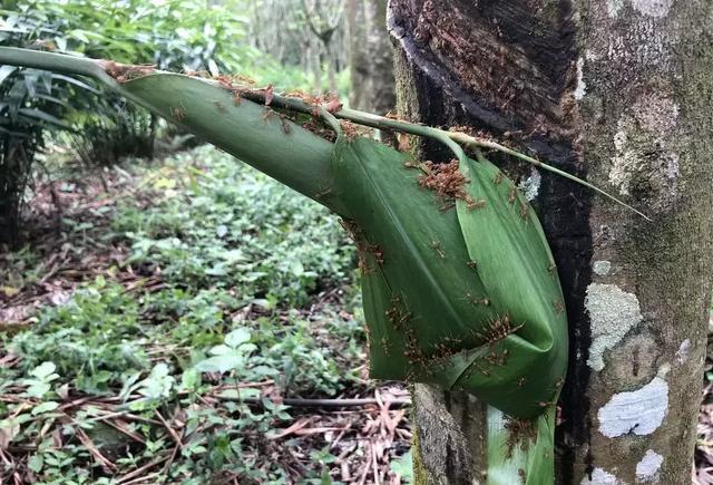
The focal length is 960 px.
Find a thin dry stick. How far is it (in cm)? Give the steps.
Position in the image: (321, 403)
Edge pixels: (216, 398), (410, 403)
Size in the image = √((410 − 216)² + (403 − 398)²) = 194 px
Real size ≈ 45.0 cm
Distance from the camera = focal length × real size / size in the image = 960 × 45.0 / 194 = 222.7 cm
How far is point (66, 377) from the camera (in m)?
2.265
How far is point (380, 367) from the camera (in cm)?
122.2
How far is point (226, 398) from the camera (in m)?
2.182
